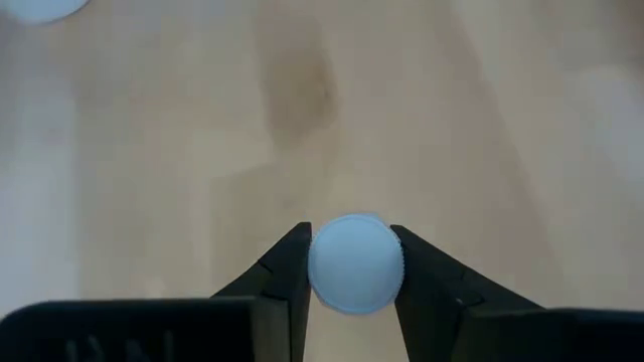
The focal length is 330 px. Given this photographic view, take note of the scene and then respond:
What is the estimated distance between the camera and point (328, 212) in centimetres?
19.5

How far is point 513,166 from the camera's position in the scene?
0.614 ft

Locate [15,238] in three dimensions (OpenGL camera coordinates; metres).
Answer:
(-0.211, -0.037, -0.220)

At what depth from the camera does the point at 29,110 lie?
0.813ft

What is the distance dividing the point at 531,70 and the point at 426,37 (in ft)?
0.226

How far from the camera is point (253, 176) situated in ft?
0.682

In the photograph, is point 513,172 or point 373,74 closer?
point 513,172

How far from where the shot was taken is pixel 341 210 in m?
0.194

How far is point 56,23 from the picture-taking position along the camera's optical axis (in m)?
0.267

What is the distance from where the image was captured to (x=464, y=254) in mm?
179

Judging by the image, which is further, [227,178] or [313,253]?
[227,178]

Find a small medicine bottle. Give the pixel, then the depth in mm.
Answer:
(354, 263), 86 mm

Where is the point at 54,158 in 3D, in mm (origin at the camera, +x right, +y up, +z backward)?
(-195, 19, -233)

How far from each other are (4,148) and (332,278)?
29.2 cm

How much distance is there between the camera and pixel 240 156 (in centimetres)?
21.3

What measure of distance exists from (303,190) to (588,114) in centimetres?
17.4

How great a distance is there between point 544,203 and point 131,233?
250 millimetres
